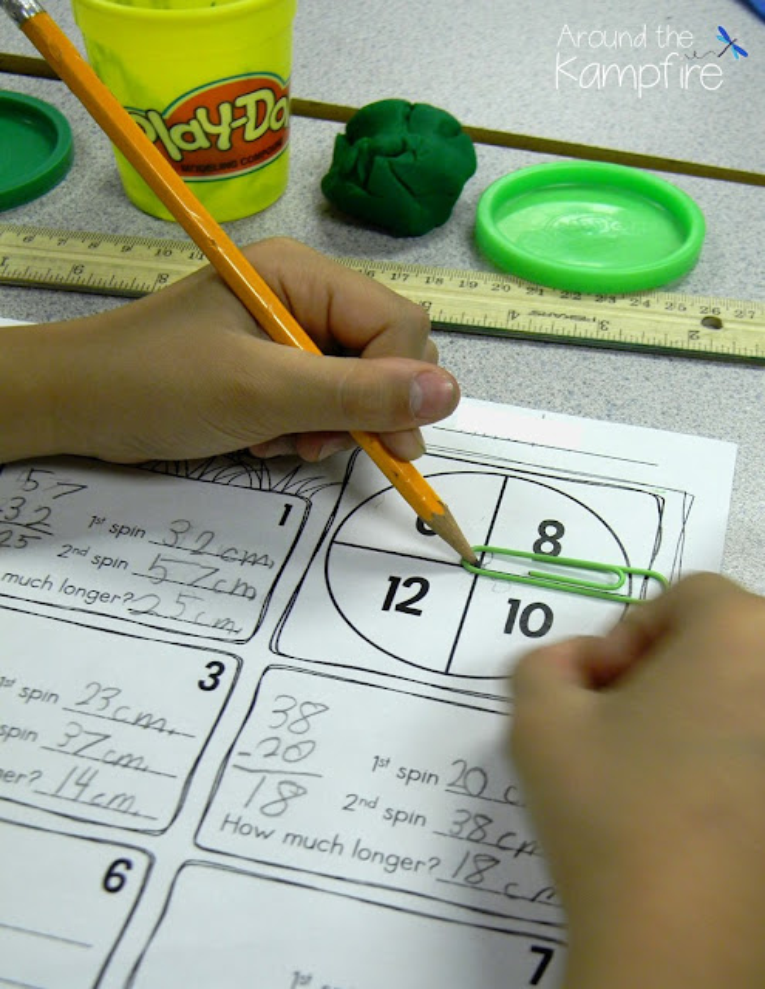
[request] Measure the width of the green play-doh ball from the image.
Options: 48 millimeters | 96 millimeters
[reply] 48 millimeters
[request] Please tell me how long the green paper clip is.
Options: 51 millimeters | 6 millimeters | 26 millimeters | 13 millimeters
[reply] 51 millimeters
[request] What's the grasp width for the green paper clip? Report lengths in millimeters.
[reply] 8 millimeters
